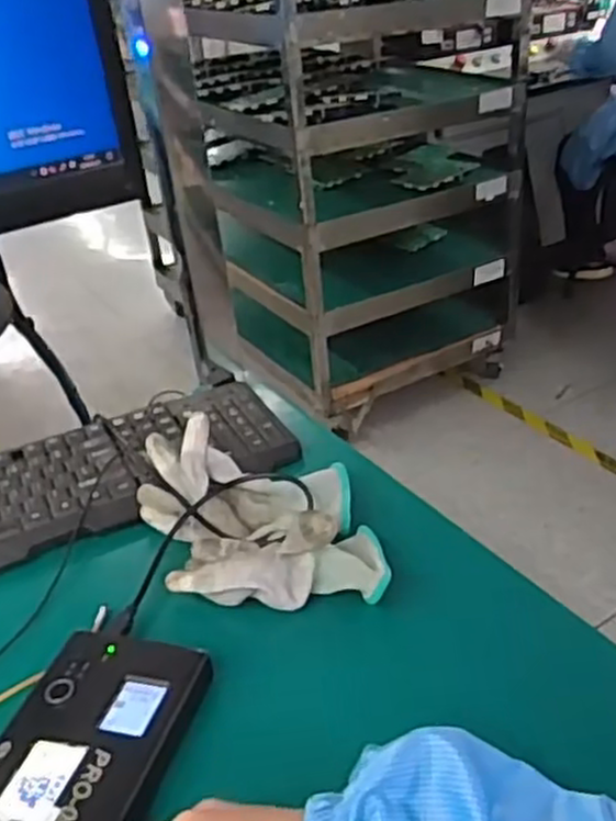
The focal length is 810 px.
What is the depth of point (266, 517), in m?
0.598
